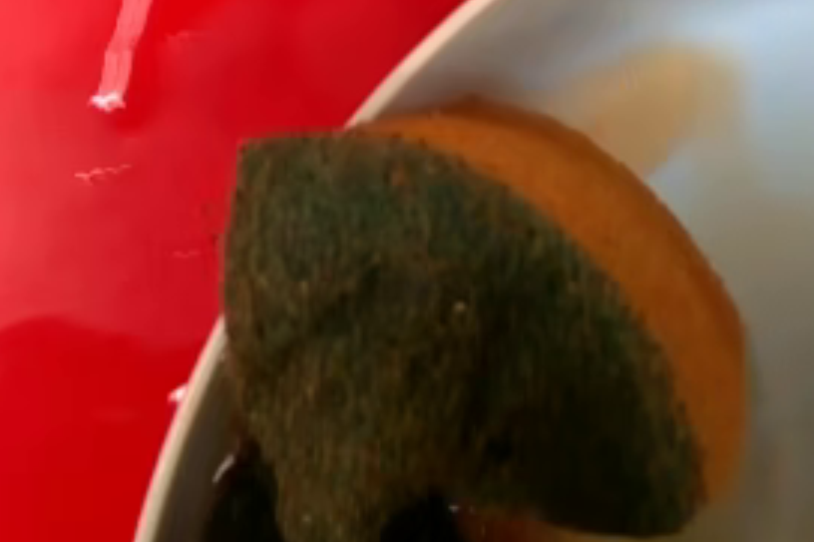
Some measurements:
Input: How far back from the lens is the orange-edged green sponge seen at column 489, row 342?
1: 44 mm
2: 84 mm
Output: 2
Input: Exceeds 60 mm in width: the orange-edged green sponge seen at column 489, row 342?
1: Yes
2: No
Output: 2
